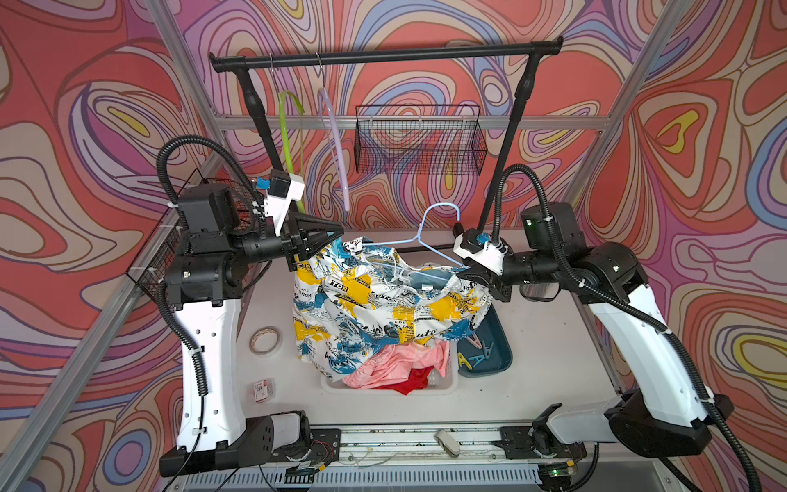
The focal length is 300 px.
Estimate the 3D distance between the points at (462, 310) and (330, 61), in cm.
56.3
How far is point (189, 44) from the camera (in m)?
0.764
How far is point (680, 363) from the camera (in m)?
0.383
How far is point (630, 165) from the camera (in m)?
0.849
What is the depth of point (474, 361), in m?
0.871
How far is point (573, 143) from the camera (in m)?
0.986
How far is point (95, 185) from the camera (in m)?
0.558
